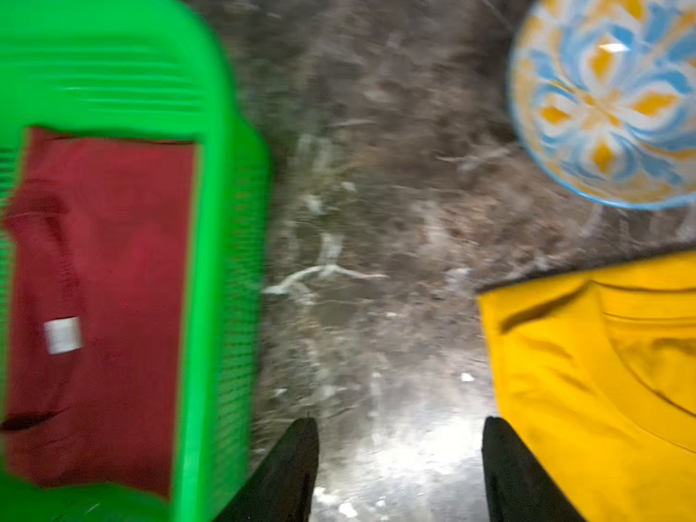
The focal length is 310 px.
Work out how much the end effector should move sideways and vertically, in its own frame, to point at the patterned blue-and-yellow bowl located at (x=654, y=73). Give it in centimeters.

15.4 centimeters right, then 9.3 centimeters up

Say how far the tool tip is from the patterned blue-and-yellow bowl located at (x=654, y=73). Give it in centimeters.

23.5 centimeters

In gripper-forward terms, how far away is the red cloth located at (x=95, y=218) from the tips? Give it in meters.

0.175 meters

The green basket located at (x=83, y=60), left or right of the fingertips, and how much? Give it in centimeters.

19.7 centimeters left

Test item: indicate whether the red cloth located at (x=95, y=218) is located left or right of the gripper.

left

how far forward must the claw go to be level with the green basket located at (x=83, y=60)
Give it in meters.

0.160 meters

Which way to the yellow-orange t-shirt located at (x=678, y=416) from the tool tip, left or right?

right

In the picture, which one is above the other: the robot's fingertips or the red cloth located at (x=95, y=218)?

the red cloth located at (x=95, y=218)

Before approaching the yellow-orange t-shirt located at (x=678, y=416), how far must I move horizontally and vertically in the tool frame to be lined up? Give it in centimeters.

17.3 centimeters right, then 8.2 centimeters down

